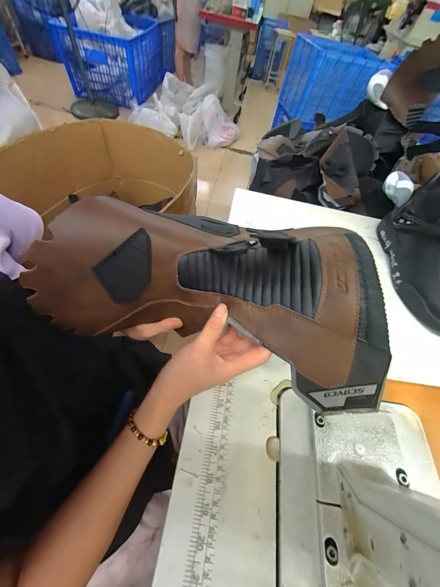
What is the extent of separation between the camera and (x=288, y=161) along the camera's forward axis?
2.133 feet

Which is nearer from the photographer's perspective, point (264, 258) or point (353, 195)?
point (264, 258)

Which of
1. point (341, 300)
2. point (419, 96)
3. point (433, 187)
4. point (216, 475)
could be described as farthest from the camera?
point (419, 96)

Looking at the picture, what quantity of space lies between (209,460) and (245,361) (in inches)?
5.24

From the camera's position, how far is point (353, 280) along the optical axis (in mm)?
202

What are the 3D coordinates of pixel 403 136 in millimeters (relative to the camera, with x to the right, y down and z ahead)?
(583, -500, 683)

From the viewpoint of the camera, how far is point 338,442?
257 millimetres

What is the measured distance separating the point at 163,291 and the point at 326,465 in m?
0.277

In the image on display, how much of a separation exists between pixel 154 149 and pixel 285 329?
108.7cm

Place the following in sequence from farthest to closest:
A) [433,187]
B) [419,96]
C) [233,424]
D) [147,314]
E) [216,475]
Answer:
[419,96]
[433,187]
[147,314]
[233,424]
[216,475]

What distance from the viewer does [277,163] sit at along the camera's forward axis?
0.659 metres

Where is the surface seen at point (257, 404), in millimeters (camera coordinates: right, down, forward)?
(50, 150, 288)

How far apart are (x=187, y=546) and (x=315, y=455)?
0.163 meters

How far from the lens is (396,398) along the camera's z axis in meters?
0.294

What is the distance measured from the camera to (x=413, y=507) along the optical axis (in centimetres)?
14.4

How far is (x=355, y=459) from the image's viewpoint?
247 mm

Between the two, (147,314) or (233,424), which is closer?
(233,424)

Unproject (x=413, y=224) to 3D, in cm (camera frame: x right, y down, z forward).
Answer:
(37.5, -13.3, 41.6)

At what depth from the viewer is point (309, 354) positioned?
21.0cm

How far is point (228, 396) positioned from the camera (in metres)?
0.289

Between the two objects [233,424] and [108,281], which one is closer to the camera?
[108,281]

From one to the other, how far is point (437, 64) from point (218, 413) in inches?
41.50

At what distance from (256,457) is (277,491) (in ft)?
0.123
